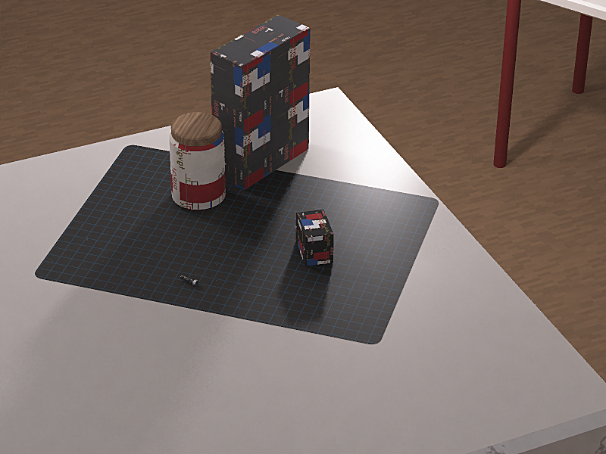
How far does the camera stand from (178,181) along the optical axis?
2.495m

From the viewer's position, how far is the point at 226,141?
2539 millimetres

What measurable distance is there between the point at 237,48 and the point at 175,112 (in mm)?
1465

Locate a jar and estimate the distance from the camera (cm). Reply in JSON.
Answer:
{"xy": [197, 161], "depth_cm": 246.2}

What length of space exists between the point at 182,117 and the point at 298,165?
223mm

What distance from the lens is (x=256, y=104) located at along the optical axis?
2.501 metres

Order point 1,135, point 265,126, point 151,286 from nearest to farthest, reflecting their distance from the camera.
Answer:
point 151,286, point 265,126, point 1,135

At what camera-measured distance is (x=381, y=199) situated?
2.547 m

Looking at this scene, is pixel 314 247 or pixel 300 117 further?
pixel 300 117

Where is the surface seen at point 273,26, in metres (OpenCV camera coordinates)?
(-0.044, -0.296, 2.531)

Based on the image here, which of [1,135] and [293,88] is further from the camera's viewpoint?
[1,135]

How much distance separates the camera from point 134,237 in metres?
2.463

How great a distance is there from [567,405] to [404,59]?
205.7cm

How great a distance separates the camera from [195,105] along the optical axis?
12.973 ft

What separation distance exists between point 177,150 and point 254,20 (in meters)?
1.866

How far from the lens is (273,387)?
220.1cm

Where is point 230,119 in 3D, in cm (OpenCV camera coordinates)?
(-10.6, -15.7, 250.9)

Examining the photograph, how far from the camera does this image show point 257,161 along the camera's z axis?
2.559m
